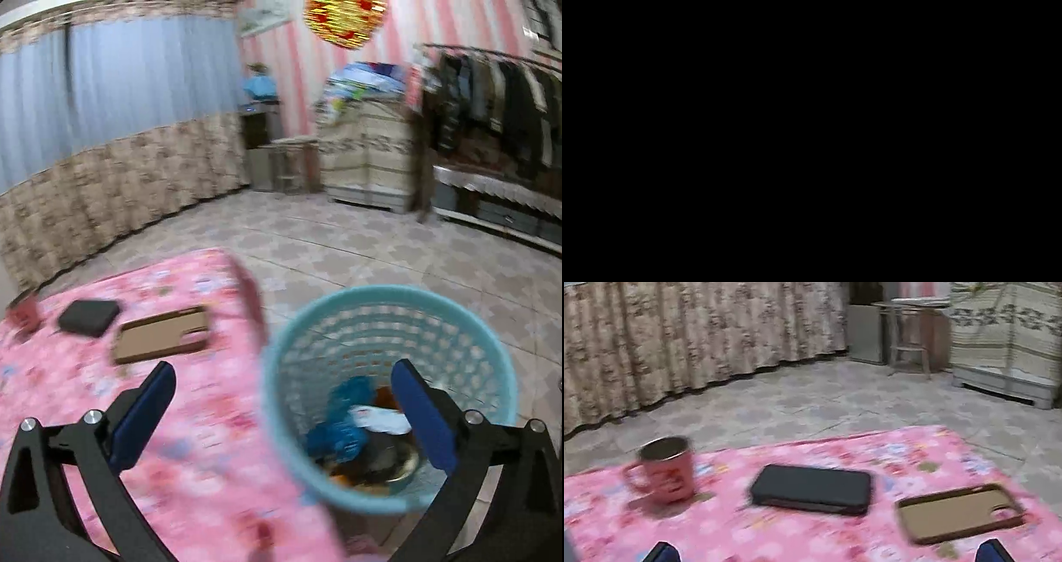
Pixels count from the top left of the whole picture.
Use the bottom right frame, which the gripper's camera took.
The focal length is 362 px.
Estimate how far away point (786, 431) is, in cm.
182.8
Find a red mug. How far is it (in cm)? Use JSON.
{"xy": [666, 471], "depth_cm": 42.0}
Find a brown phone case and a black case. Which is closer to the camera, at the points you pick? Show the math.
Brown phone case: at (960, 514), depth ≈ 39.8 cm
Black case: at (811, 489), depth ≈ 44.4 cm
Depths: 39.8 < 44.4
Answer: brown phone case
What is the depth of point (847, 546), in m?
0.367
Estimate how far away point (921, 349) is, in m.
2.660
